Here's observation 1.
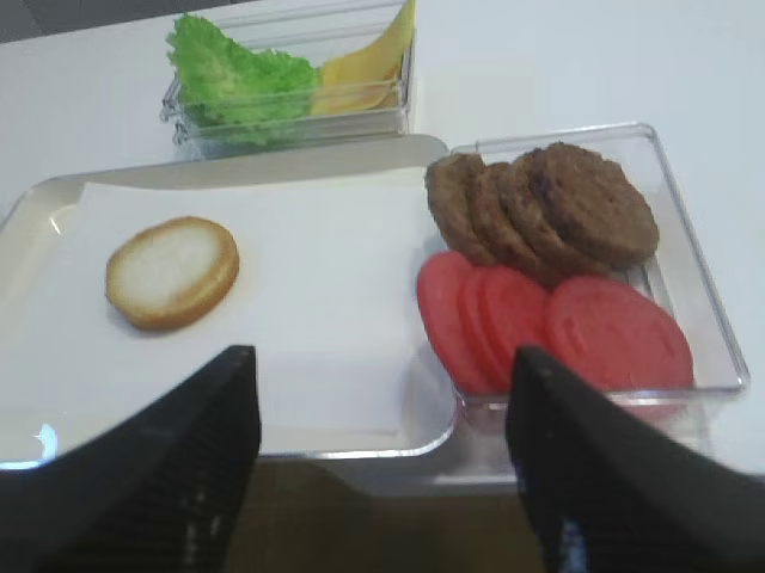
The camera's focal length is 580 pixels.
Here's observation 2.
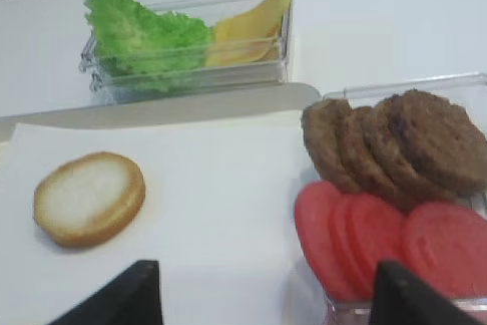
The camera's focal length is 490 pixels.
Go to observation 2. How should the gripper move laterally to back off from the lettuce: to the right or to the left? right
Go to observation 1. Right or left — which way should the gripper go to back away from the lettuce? right
